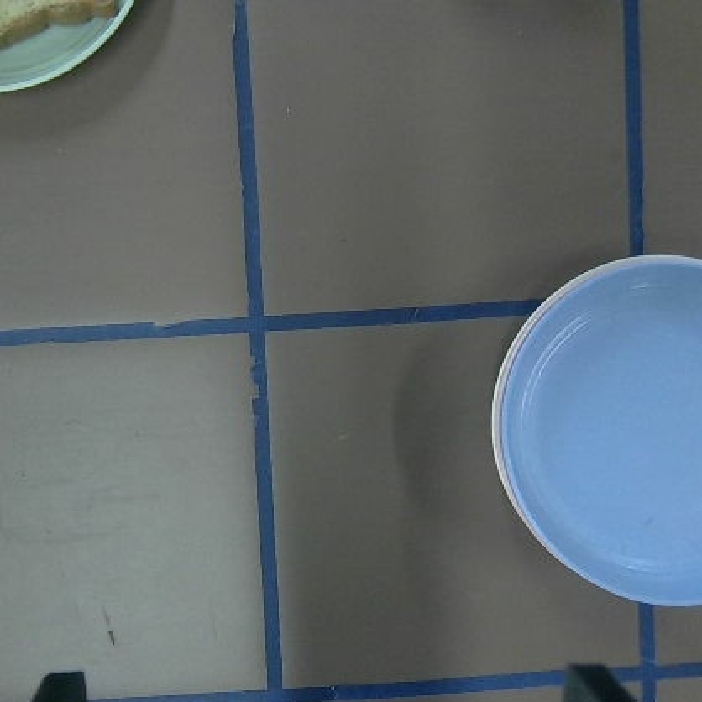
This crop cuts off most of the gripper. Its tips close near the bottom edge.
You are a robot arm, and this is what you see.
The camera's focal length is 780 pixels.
[request] How far forward until the jaws are level with the blue plate @ (642, 424)? A rough figure will do.
[reply] Roughly 0.34 m
[request] How far apart sideways are the gripper tips and the blue plate @ (642, 424), and in what direction? A rough figure will do.
[reply] Right by 0.23 m
